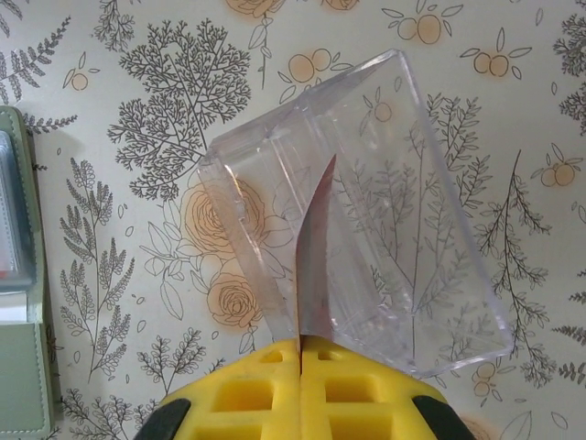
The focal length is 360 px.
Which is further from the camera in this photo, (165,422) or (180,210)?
(180,210)

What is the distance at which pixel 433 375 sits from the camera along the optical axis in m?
0.18

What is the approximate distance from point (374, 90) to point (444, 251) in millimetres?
84

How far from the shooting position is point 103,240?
17.2cm

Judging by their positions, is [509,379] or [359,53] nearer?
[359,53]

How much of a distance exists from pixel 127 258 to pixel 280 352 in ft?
0.40

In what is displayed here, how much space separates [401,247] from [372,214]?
0.072 feet

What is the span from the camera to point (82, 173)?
168 mm

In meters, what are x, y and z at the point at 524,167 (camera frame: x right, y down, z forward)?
(0.110, -0.025, 0.171)

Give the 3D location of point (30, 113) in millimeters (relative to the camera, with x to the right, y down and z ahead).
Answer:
(-123, -50, 164)

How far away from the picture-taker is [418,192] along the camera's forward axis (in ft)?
0.56

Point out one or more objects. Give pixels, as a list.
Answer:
- clear plastic tray [394,182]

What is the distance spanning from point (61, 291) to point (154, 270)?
48 millimetres

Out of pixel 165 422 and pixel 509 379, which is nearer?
pixel 165 422

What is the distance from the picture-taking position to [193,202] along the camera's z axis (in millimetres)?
170

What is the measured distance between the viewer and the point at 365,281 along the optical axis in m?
0.17

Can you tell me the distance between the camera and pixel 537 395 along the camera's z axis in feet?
0.61

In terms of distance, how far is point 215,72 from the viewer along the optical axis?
6.44 inches
